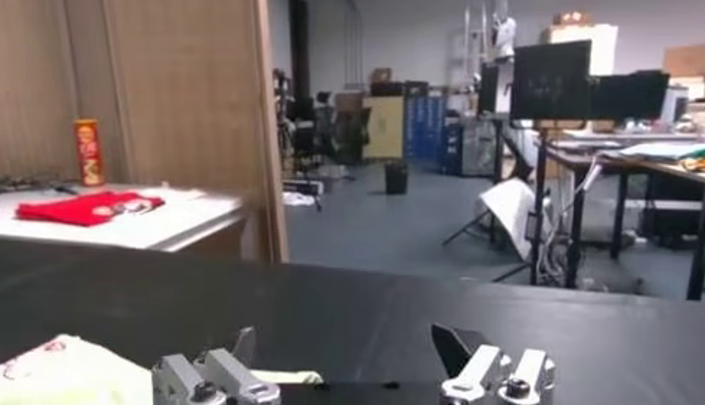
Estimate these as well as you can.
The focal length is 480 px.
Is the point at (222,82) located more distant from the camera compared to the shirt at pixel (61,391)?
yep

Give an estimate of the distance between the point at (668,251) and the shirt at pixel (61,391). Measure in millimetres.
About 3757 mm apart.

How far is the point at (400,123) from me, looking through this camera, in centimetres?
The depth is 781.9 cm.

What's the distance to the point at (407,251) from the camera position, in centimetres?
Estimated at 340.1 cm.

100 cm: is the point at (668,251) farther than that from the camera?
yep

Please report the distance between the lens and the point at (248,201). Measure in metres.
Close to 1.276 m.

